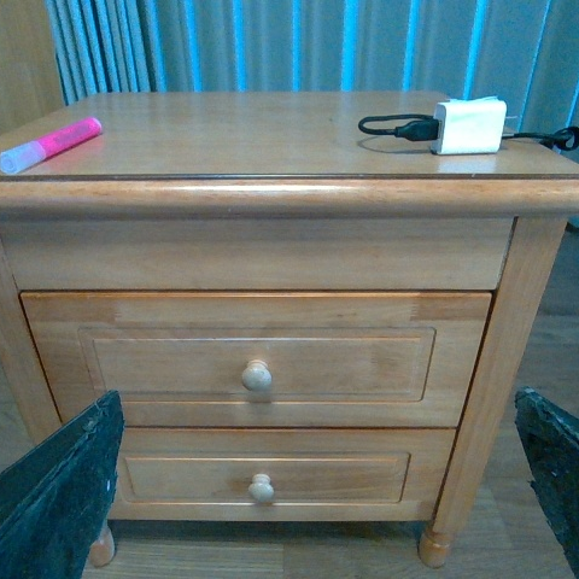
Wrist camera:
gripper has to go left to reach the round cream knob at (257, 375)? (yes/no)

Yes

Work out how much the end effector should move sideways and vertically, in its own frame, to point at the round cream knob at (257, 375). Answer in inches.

0.8in to the left, 7.4in down

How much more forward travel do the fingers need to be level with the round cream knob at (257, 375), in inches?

Approx. 9.3in

